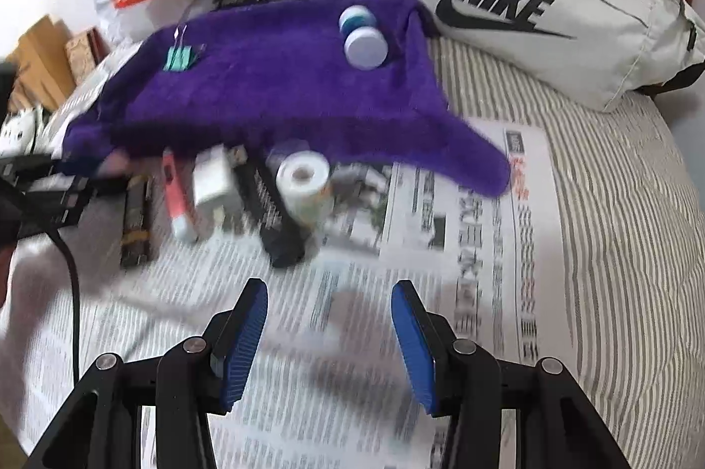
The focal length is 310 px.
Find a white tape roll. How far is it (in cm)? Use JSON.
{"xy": [302, 178], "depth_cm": 17.3}
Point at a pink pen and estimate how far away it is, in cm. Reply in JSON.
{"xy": [183, 225], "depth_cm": 17.4}
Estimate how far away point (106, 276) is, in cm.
17.2
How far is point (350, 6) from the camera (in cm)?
28.6
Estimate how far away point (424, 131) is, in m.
0.171
